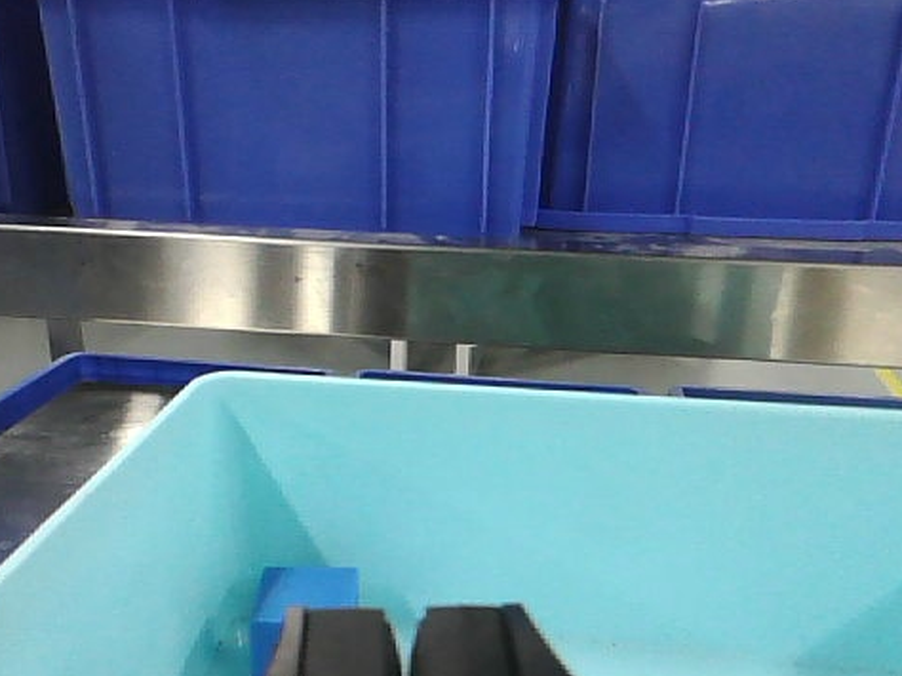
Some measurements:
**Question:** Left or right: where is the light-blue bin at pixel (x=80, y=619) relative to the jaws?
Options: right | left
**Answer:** left

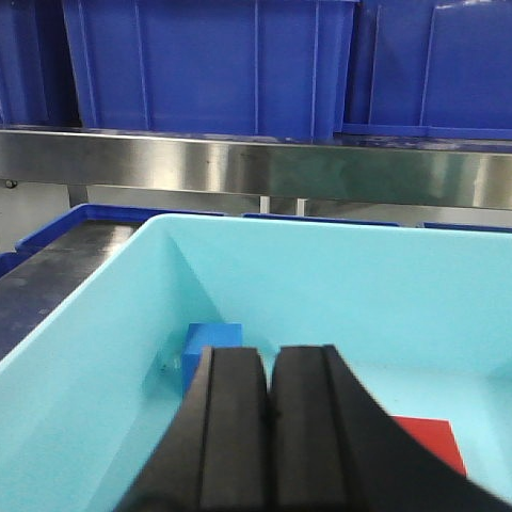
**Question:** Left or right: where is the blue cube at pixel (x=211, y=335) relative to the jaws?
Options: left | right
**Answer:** left

